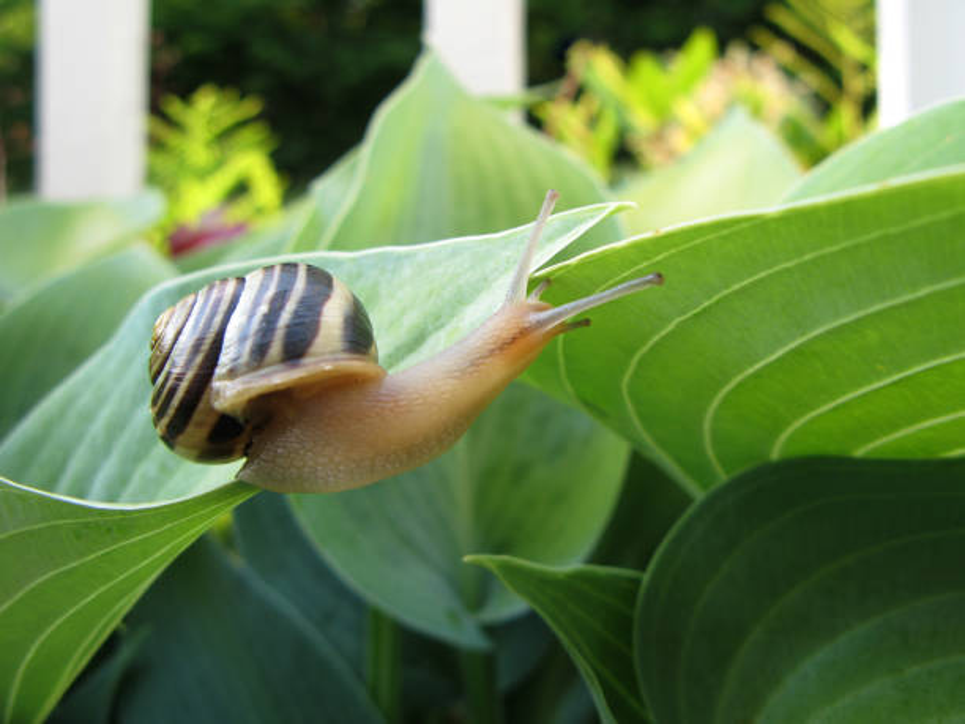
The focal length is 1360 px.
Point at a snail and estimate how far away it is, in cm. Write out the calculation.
Position in the image: (330, 376)
Edges: (155, 399), (661, 281)
Size in pixels = sqrt((661 - 155)^2 + (399 - 281)^2) = 520 px
Actual size ≈ 4.5 cm
Depth = focal length * actual size / size in pixels = 1360 * 4.5 / 520 = 11.8 cm
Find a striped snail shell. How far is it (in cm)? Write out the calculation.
Position in the image: (251, 354)
Edges: (152, 412), (353, 295)
Size in pixels = sqrt((353 - 152)^2 + (412 - 295)^2) = 233 px
Actual size ≈ 2.0 cm
Depth = focal length * actual size / size in pixels = 1360 * 2.0 / 233 = 11.7 cm
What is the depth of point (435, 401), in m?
0.125
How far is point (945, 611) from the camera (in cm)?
10.9
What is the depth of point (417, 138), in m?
0.159
